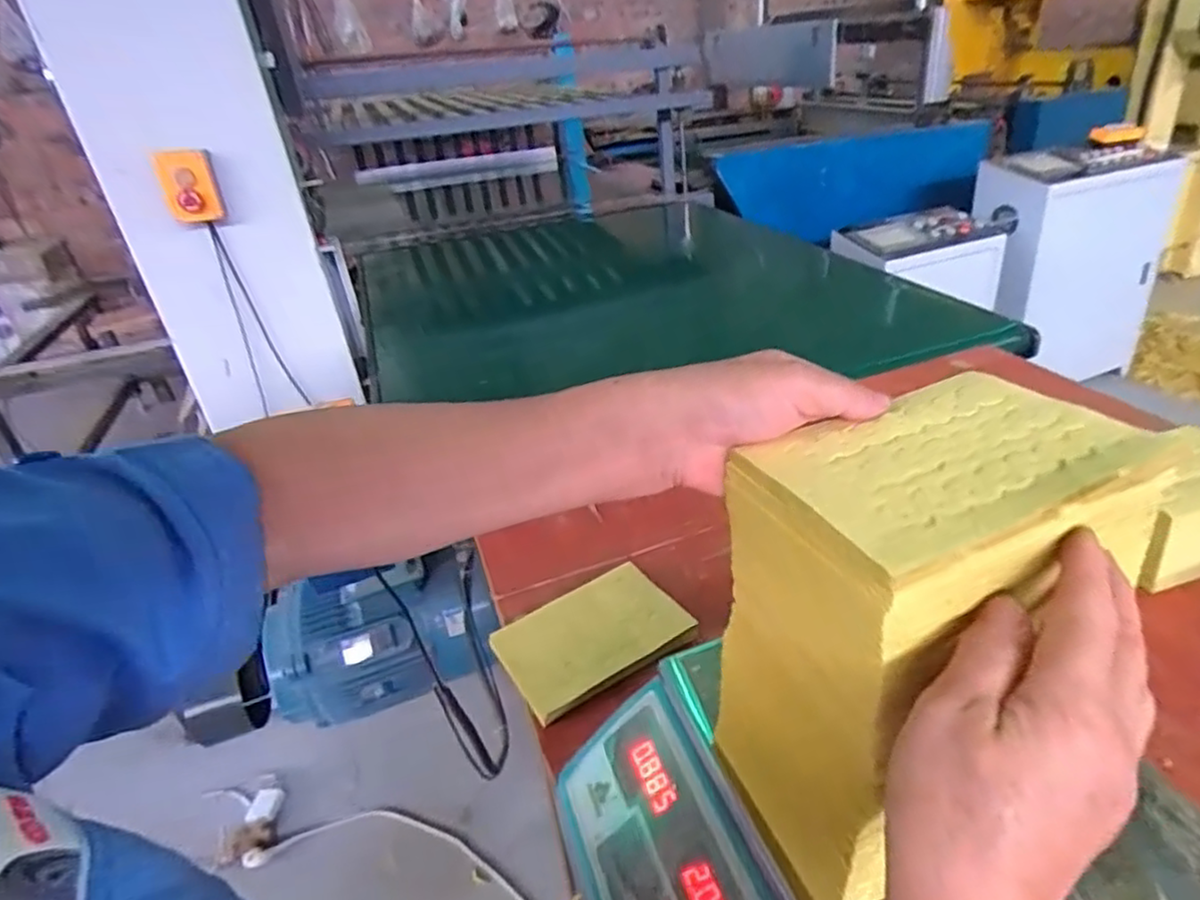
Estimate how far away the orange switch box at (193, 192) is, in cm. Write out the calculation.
Edges: (177, 150), (200, 224)
Physical size ≈ 13.2 cm
Size in pixels = √((200 − 177)² + (224 − 150)²) = 77 px
Focal length ≈ 680 px
Depth = focal length × physical size / size in pixels = 680 × 13.2 / 77 = 116.6 cm
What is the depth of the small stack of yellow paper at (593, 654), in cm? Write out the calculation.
Edges: (513, 683), (665, 591)
Physical size ≈ 16.6 cm
Size in pixels = √((665 − 513)² + (683 − 591)²) = 178 px
Depth = focal length × physical size / size in pixels = 680 × 16.6 / 178 = 63.4 cm
